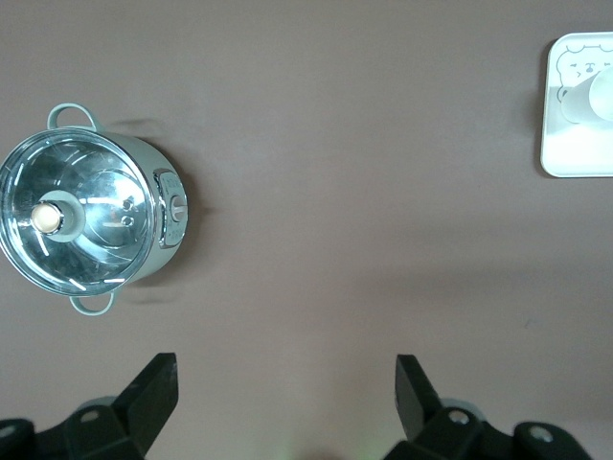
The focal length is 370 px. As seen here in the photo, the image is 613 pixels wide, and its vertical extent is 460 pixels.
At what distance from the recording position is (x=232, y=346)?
67.9 cm

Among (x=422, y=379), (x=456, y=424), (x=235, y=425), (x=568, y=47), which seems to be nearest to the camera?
(x=456, y=424)

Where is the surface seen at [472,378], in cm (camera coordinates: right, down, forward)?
(29.3, 25.9, 66.2)

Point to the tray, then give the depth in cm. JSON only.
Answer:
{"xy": [576, 158], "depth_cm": 59.6}

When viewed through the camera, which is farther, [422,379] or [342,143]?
[342,143]

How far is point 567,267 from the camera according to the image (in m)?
0.628

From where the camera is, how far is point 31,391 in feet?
2.338

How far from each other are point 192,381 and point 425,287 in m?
0.463

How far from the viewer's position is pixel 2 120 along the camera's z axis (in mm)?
645

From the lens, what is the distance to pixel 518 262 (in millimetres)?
631

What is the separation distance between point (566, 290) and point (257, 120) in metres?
0.604

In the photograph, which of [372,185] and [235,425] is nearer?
[372,185]

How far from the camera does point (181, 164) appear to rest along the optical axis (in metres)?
0.641

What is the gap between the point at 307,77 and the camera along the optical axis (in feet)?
2.002

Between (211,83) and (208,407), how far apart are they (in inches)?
23.07

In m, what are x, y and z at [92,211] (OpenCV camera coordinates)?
(-0.334, -0.035, 0.567)

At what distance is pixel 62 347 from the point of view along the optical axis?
27.47 inches

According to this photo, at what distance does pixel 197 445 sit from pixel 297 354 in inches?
10.73
